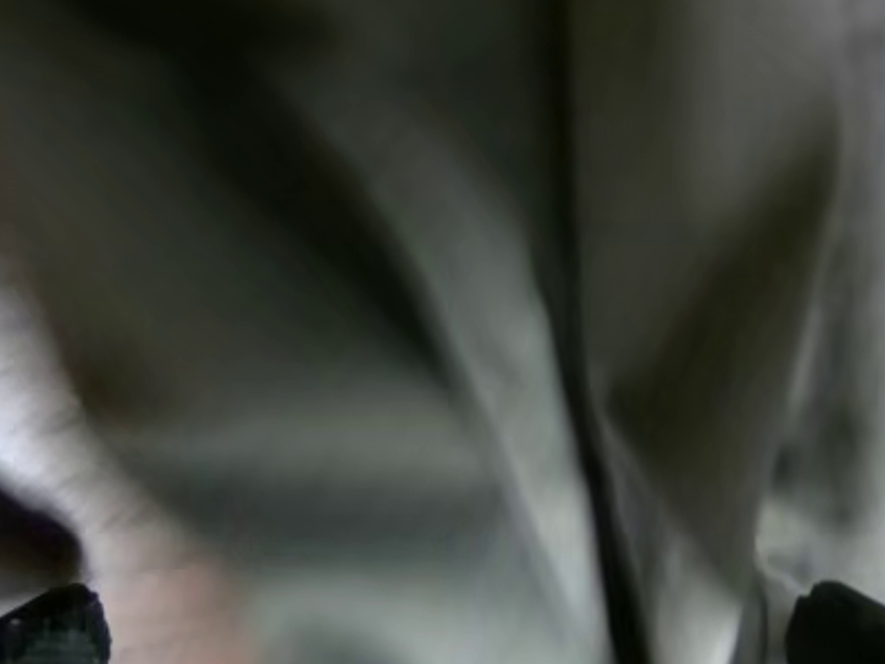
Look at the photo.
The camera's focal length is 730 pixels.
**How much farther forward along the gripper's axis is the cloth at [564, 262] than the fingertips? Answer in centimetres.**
5.9 cm in the pointing direction.

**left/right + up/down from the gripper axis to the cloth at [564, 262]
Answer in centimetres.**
Move the gripper 2.1 cm right and 3.0 cm up.

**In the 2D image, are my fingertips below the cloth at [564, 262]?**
Yes.

